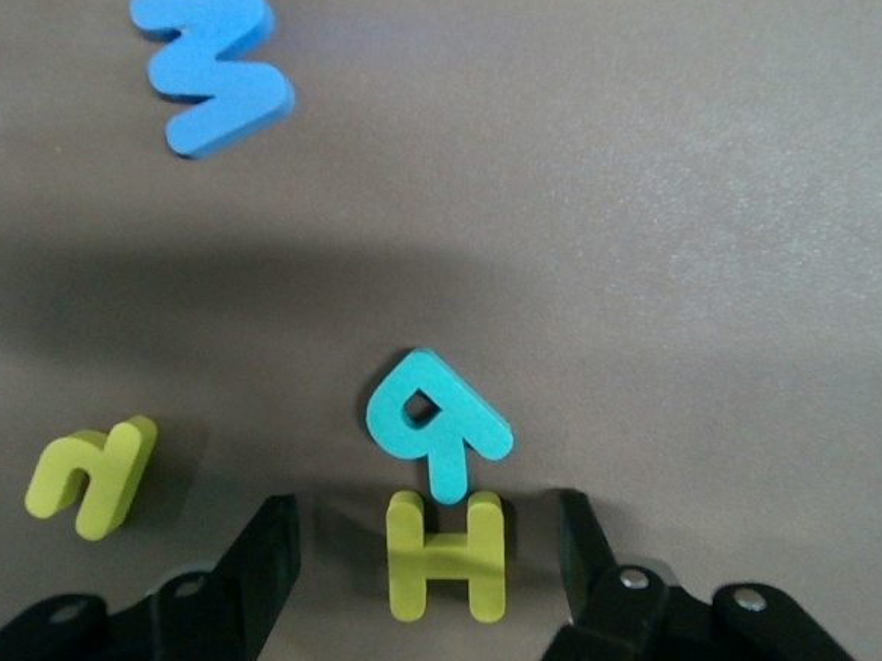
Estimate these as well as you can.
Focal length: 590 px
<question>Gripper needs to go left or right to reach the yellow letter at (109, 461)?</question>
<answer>left</answer>
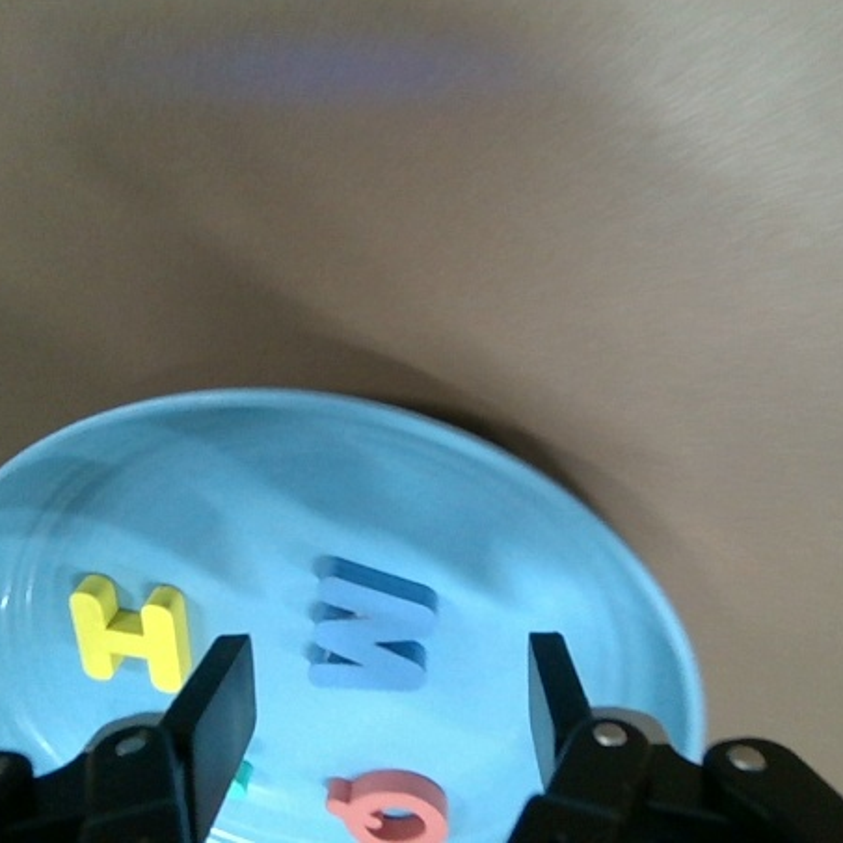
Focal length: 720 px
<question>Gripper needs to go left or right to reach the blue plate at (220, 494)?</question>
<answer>left</answer>
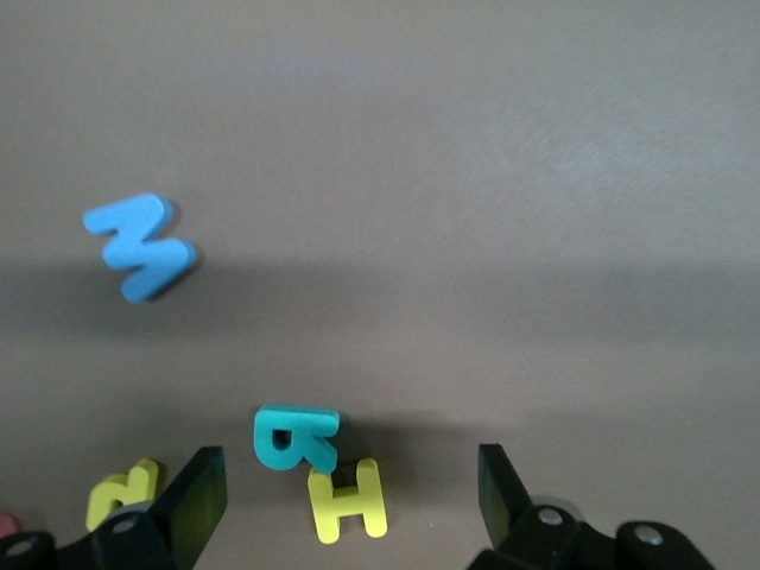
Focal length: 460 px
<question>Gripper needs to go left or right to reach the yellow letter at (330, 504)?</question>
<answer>left</answer>
